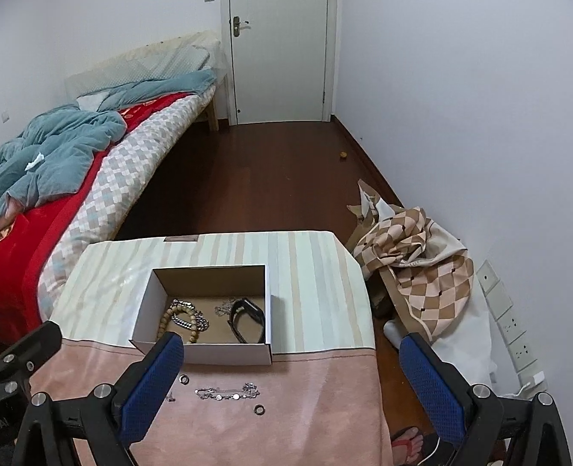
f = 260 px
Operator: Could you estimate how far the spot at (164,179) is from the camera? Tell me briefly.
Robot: I'd estimate 1.55 m.
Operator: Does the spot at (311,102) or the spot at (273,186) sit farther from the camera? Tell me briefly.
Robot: The spot at (311,102), it's more distant.
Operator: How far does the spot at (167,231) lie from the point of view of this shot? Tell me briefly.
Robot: The camera is 1.17 m from the spot at (167,231).
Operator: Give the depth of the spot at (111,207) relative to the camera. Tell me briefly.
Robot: It's 0.59 m away.
